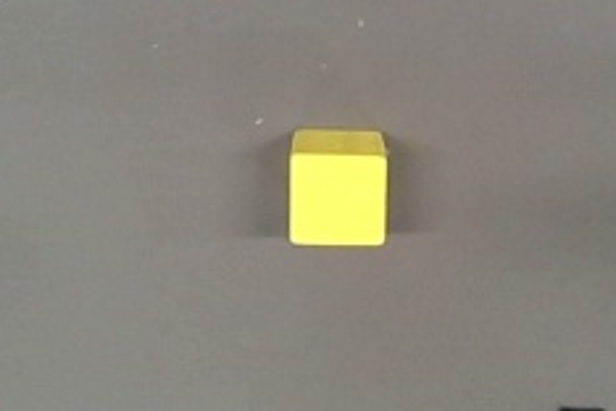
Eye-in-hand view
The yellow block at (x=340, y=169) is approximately 4.9 centimeters in width.
